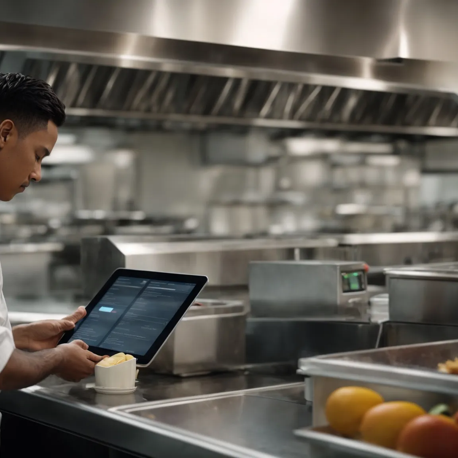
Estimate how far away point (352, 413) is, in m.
1.57
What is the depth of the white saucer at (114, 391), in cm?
230.3
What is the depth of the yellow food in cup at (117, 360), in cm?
226.6
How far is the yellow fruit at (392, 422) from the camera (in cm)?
148.6
